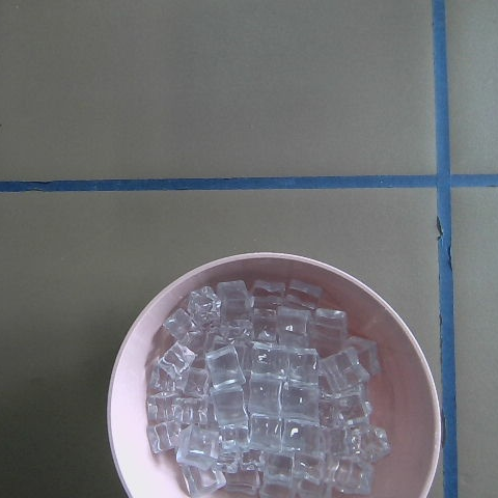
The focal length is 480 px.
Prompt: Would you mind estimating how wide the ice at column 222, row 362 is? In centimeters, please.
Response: Best guess: 2.2 cm.

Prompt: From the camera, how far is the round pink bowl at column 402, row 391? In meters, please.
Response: That's 0.318 m.

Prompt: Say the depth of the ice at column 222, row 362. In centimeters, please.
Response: Estimated at 34.5 cm.

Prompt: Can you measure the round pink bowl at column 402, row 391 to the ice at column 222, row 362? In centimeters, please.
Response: I get 12.0 cm.

